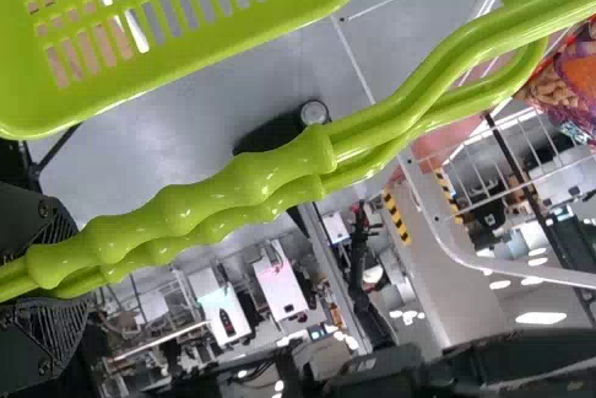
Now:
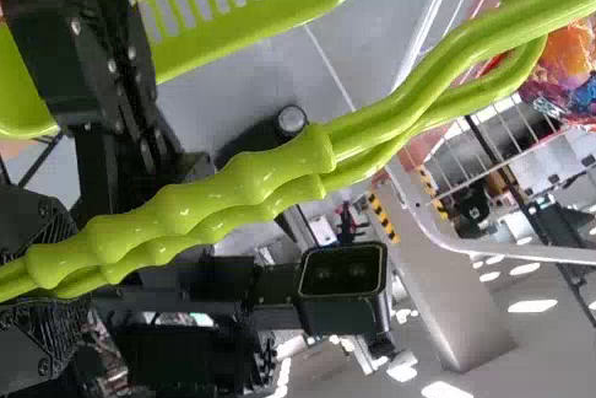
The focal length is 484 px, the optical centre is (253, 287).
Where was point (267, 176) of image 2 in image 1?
moved
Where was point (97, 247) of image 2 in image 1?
moved
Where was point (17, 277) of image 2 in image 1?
on the gripper
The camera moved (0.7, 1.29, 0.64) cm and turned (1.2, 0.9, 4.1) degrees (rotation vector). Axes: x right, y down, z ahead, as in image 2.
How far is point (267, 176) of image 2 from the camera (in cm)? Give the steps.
Match in image 1: it moved, so can't triangulate
Depth by eye ~ 12.4 cm
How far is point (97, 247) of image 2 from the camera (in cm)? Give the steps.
Match in image 1: it moved, so can't triangulate
Depth by eye ~ 13.3 cm
